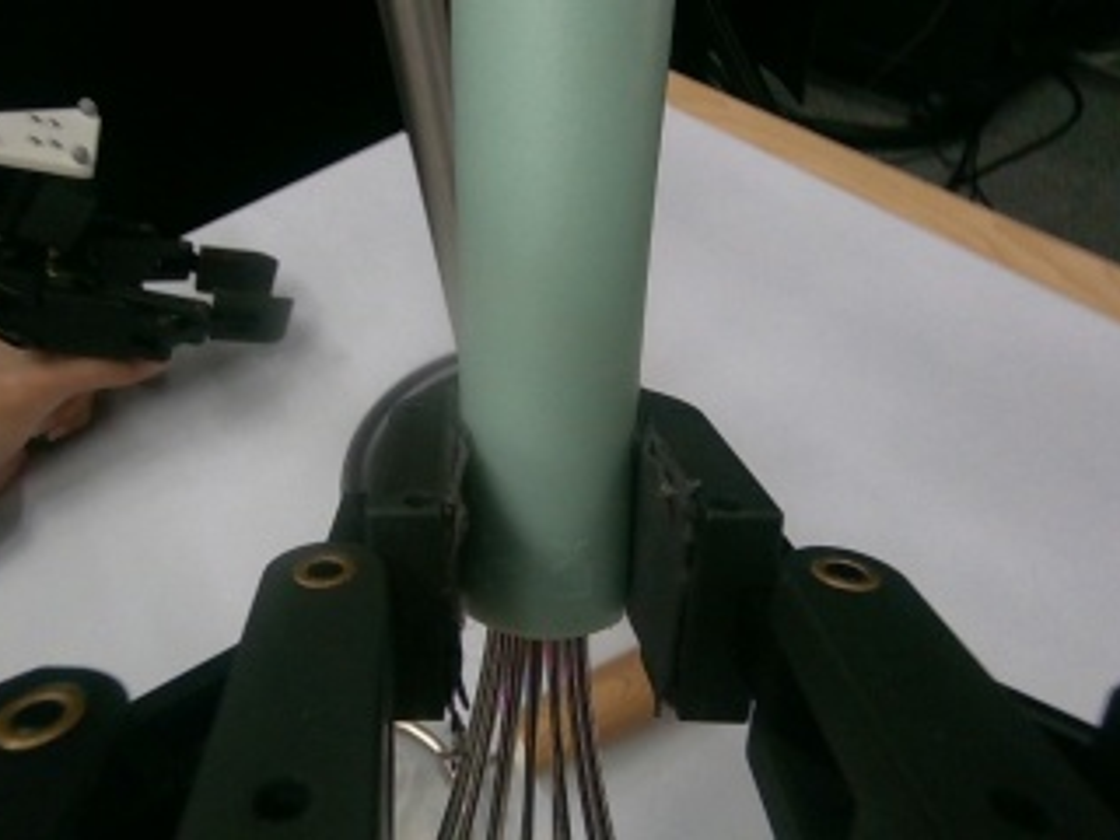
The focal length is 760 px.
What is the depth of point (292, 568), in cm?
7.2
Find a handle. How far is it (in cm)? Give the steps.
Pixel: (558, 316)
Opposite edges: (460, 320), (642, 320)
Apparent span = 642 - 460 = 182 px
Actual span ~ 2.2 cm
Depth = focal length * actual span / apparent span = 760 * 2.2 / 182 = 9.2 cm
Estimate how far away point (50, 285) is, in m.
0.32
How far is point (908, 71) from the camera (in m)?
1.46
